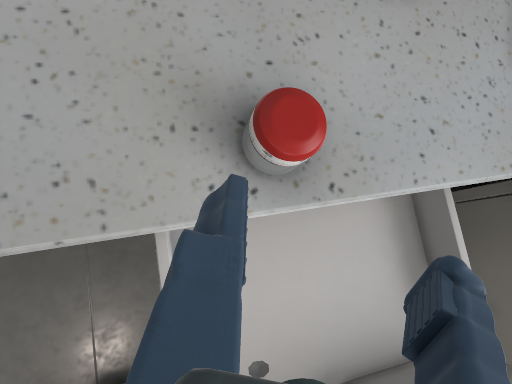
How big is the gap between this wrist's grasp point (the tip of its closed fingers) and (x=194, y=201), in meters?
0.123

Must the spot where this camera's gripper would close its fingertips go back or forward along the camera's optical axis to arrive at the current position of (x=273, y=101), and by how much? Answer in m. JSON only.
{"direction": "forward", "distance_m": 0.080}

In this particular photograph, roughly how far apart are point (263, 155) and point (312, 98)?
6.0 cm

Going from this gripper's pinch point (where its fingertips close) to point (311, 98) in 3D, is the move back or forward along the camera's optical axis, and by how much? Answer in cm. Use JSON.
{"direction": "forward", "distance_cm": 9.0}

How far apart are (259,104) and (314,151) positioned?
5.7cm

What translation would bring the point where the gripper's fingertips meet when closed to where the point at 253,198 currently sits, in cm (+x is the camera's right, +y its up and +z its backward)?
(0.5, 0.1, -12.7)

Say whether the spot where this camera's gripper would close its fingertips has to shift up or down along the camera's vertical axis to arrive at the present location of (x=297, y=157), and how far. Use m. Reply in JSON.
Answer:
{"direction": "up", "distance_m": 0.034}

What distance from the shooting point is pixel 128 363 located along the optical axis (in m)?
0.943

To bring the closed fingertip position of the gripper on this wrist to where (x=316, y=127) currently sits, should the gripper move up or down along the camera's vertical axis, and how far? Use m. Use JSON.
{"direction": "up", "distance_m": 0.057}

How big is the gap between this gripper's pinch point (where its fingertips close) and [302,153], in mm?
99

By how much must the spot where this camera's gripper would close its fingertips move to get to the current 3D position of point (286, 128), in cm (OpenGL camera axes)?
(3.1, 5.5, -7.8)

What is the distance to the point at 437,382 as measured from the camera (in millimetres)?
93

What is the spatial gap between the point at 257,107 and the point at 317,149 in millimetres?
58

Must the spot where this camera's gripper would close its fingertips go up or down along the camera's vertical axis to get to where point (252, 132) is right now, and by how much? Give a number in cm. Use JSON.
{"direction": "up", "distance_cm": 5.5}

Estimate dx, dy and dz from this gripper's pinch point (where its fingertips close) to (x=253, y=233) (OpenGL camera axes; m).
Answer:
(0.004, -0.049, -0.255)

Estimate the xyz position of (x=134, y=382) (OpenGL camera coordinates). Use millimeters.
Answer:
(-21, -32, -51)

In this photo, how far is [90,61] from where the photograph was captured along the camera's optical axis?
0.265 metres

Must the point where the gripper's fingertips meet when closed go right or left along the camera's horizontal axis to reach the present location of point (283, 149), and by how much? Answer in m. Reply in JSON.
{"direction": "right", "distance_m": 0.029}

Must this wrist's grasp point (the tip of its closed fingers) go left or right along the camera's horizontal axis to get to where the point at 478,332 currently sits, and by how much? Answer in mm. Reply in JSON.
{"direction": "right", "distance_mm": 81}

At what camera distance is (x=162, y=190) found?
0.853 feet
